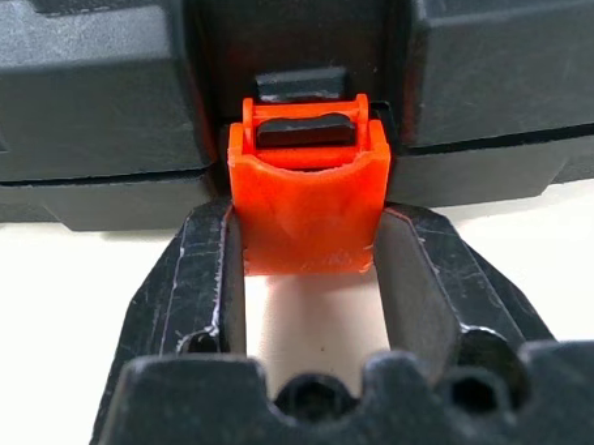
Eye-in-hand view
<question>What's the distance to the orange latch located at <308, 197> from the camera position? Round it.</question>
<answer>about 10 cm</answer>
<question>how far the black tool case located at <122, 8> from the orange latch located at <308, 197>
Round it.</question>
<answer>about 5 cm</answer>
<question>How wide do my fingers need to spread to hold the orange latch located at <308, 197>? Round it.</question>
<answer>about 3 cm</answer>
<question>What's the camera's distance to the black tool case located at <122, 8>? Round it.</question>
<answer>about 8 cm</answer>
